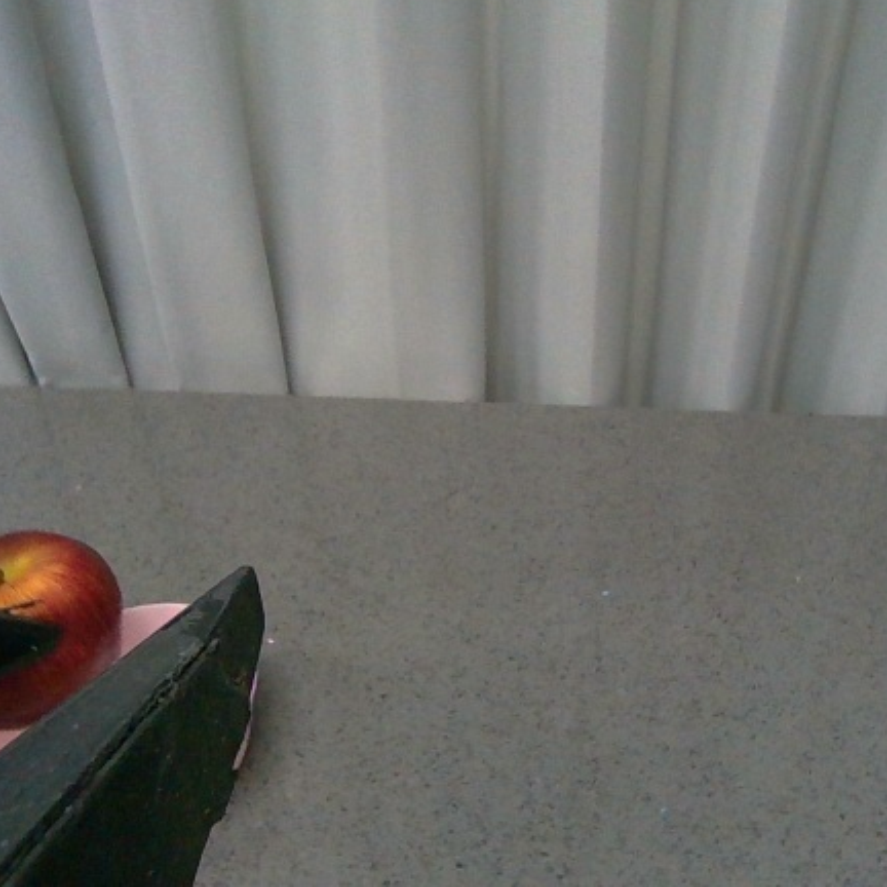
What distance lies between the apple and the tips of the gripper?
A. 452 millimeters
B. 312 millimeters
B.
